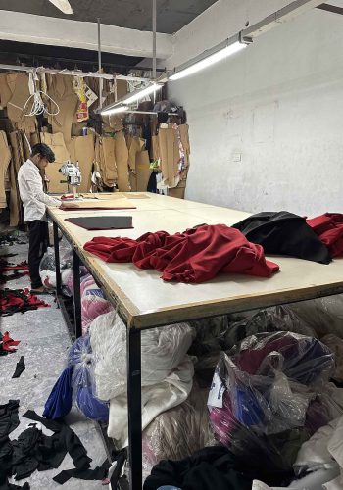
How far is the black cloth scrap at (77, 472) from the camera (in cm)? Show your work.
Opposite edges: (53, 480), (110, 466)
Physical size ≈ 28.2 cm
Size in the image = sqrt((110 - 53)^2 + (480 - 466)^2) = 59 px
Focal length ≈ 370 px
Depth = focal length * physical size / size in the image = 370 * 28.2 / 59 = 176.8 cm
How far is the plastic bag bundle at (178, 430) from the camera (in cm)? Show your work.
Opposite edges: (208, 389), (143, 479)
Physical size ≈ 44.8 cm
Size in the image = sqrt((208 - 143)^2 + (479 - 389)^2) = 111 px
Depth = focal length * physical size / size in the image = 370 * 44.8 / 111 = 149.3 cm
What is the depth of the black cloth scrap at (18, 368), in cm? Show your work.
Opposite edges: (23, 355), (15, 378)
Physical size ≈ 17.7 cm
Size in the image = sqrt((23 - 15)^2 + (378 - 355)^2) = 24 px
Depth = focal length * physical size / size in the image = 370 * 17.7 / 24 = 272.9 cm
